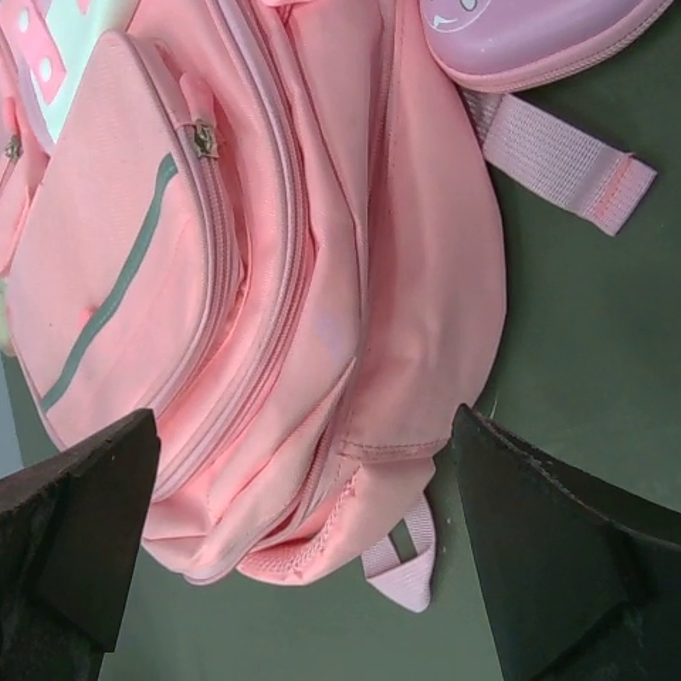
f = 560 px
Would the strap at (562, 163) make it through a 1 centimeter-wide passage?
No.

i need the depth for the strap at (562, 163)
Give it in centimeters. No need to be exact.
21 centimeters.

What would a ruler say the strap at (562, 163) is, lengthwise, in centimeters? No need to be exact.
8 centimeters.

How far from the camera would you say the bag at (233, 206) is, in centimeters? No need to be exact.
21 centimeters.

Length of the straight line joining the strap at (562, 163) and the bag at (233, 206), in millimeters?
126 millimeters.

